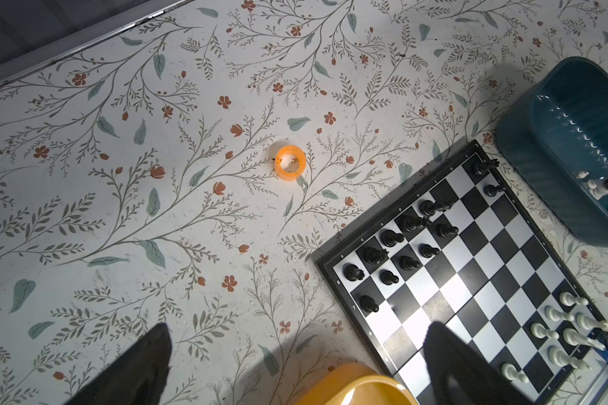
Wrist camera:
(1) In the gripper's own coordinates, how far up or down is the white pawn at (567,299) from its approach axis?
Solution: down by 177 millimeters
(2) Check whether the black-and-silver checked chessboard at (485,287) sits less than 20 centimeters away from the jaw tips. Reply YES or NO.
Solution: NO
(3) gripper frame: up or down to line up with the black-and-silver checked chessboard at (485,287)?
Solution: down
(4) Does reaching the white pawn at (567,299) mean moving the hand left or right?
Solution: right
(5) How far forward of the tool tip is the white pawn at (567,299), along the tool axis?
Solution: about 171 millimeters
